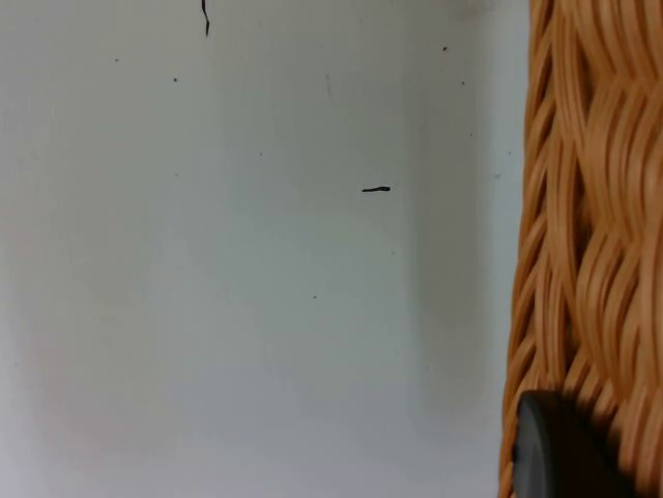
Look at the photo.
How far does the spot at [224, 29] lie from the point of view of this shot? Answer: 25.3 centimeters
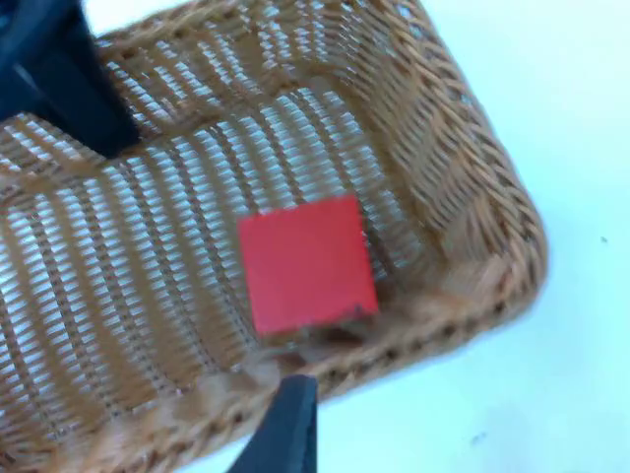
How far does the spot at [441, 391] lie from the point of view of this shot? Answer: 42.1 centimeters
